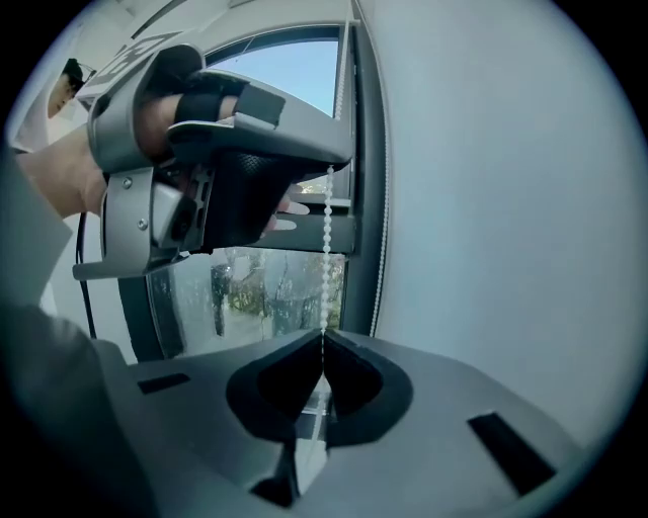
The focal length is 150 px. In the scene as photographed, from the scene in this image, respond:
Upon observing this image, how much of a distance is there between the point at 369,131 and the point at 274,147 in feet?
0.604

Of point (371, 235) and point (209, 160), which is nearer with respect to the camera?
point (209, 160)

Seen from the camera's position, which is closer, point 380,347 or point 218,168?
point 380,347

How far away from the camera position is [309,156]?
0.096m

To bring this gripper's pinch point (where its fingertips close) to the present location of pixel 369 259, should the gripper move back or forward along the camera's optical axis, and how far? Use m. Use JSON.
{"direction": "forward", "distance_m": 0.090}

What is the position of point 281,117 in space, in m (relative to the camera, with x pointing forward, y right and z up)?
(0.071, -0.025, 0.083)

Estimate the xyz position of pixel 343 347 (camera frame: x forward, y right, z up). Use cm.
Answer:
(6.3, 0.9, -4.1)

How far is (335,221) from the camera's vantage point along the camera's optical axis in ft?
0.822

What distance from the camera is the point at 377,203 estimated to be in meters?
0.190

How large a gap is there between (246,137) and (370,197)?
160 mm

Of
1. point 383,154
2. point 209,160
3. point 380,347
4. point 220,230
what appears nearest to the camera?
point 380,347

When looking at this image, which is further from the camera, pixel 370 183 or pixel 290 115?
pixel 370 183

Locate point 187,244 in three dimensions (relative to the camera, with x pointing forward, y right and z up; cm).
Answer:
(10.1, -11.2, 1.0)

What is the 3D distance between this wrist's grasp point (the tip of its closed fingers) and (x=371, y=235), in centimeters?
13.7

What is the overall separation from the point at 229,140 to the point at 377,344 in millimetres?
137

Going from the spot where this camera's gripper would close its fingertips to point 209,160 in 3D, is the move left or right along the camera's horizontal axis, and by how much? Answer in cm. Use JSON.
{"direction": "left", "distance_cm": 7.8}

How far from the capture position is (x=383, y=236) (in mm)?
193

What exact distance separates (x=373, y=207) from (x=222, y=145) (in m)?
0.174

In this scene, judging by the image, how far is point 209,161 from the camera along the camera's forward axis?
8.7cm

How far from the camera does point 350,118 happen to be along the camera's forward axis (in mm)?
219

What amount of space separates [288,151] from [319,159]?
2.3 centimetres

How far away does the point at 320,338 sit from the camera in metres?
0.077

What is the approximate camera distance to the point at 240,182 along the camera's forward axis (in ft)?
0.336

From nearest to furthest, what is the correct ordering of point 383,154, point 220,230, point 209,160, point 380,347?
point 380,347 < point 209,160 < point 220,230 < point 383,154

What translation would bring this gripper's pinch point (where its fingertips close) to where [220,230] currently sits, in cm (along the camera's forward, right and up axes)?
(0.4, -7.9, 7.5)

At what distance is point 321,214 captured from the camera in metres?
0.251

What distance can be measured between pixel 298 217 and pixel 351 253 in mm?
109
